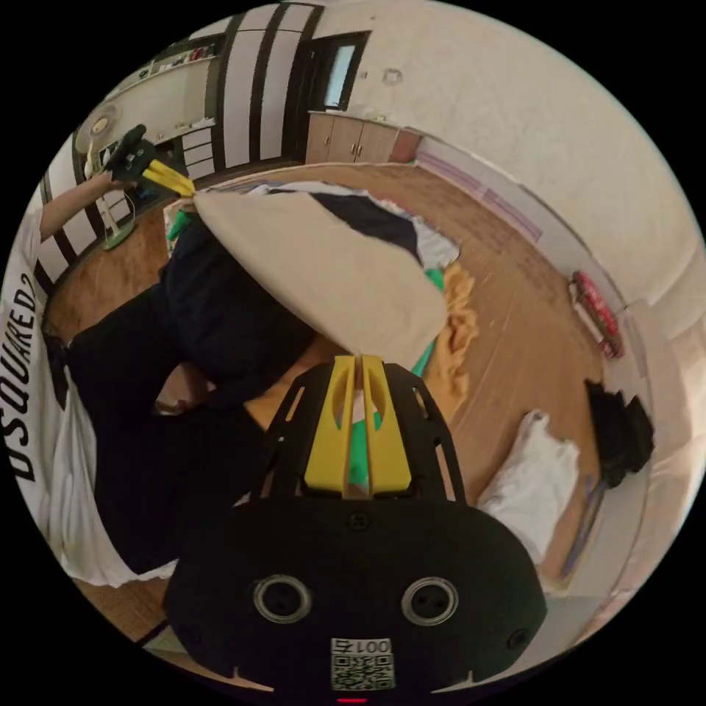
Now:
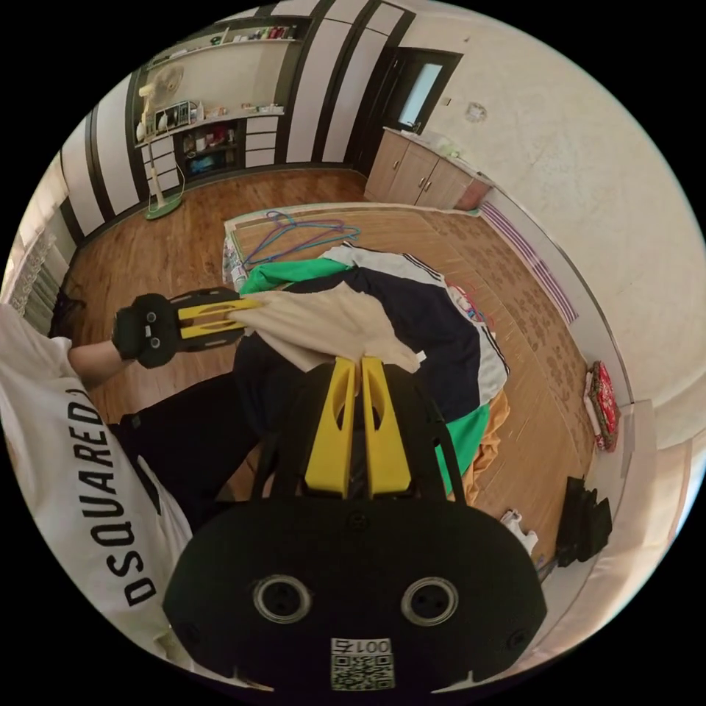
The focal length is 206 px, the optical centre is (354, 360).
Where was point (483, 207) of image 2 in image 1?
[419, 157]
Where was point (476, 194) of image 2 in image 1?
[409, 147]
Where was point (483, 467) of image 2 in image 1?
[463, 345]
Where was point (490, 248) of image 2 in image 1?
[431, 185]
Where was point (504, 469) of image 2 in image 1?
[500, 362]
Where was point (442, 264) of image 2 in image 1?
[373, 193]
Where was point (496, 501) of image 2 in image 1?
[504, 399]
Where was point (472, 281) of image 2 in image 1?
[409, 203]
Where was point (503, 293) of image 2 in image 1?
[449, 212]
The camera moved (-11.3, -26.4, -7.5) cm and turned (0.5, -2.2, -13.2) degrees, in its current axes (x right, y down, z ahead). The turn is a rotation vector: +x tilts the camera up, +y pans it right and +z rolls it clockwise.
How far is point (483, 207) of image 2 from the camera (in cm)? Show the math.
In image 1: (419, 157)
Lens distortion: too large to triangulate
Estimated depth ≈ 129.8 cm
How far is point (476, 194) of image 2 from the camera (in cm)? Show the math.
In image 1: (409, 147)
Lens distortion: too large to triangulate
Estimated depth ≈ 119.1 cm
